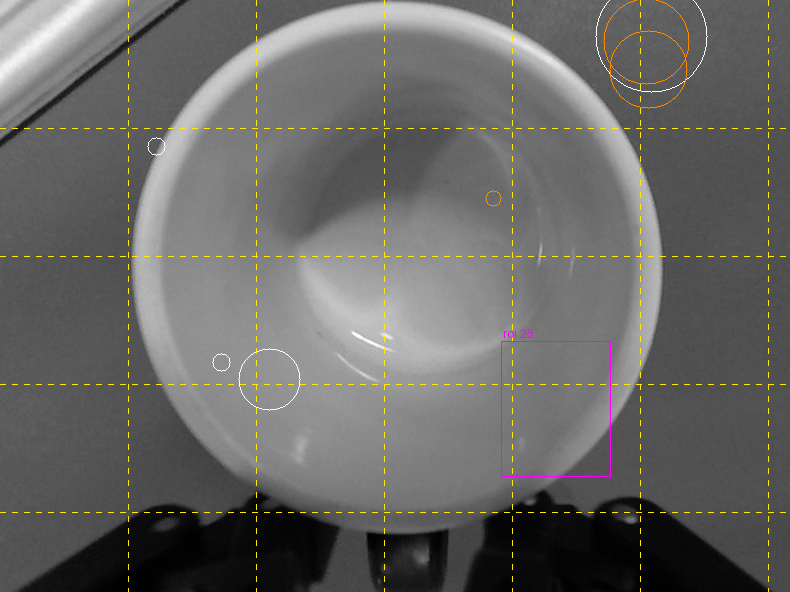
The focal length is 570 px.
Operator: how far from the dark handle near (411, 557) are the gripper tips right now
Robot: Estimated at 0.056 metres.
